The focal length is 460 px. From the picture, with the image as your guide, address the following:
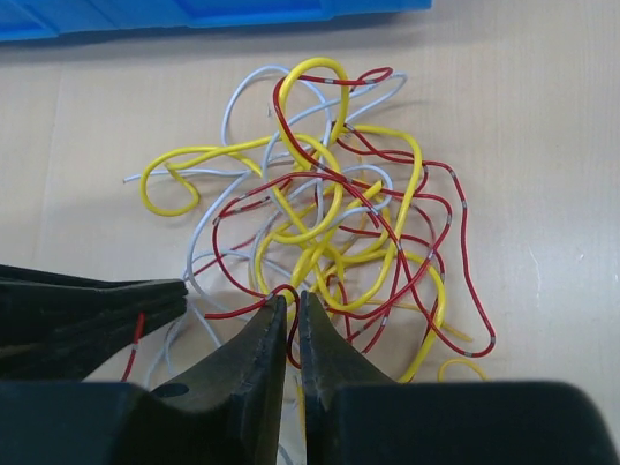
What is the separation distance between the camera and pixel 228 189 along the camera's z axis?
0.715ft

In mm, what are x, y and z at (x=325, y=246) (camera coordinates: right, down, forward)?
(6, 6, 182)

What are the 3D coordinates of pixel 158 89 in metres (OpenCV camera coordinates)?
(-0.081, -0.077, 0.246)

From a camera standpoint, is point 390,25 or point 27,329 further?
point 390,25

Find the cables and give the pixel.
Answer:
(324, 226)

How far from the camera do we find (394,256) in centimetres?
18.6

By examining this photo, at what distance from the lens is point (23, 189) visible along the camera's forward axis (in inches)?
10.30

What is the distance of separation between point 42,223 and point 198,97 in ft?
0.37

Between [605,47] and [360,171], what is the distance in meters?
0.11

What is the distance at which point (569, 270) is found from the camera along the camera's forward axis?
0.560 ft

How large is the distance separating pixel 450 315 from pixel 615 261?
0.207 ft

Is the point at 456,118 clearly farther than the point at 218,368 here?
Yes

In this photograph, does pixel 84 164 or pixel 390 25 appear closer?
pixel 390 25

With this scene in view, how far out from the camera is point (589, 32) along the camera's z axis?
0.18 m

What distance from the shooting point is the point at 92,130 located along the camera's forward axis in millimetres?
254

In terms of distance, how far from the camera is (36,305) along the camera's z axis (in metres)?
0.12

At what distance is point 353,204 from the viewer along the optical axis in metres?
0.18

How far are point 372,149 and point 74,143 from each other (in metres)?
0.17
